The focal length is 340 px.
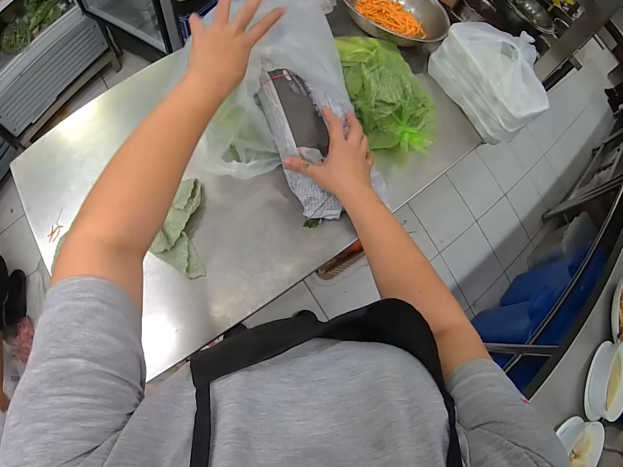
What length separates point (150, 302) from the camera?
43.9cm

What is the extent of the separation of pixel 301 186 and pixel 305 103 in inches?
4.97

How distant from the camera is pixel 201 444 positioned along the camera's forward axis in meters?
0.152

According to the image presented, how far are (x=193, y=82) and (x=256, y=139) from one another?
0.615 feet

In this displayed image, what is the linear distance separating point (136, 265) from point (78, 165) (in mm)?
386

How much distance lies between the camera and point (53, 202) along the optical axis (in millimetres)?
449

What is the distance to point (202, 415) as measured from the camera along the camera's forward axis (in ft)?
0.558

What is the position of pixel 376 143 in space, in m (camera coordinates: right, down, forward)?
(0.108, -0.145, 0.528)

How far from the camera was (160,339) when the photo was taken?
1.370ft

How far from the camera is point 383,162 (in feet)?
1.877

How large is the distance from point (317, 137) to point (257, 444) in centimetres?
40.8

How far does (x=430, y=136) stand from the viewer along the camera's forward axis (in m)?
0.538

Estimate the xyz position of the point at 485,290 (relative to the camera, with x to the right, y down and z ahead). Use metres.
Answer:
(0.856, 0.258, 1.461)

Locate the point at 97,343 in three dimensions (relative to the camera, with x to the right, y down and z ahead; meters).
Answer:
(-0.124, 0.065, 0.162)

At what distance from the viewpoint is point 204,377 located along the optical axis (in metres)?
0.198

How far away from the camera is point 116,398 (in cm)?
14.9
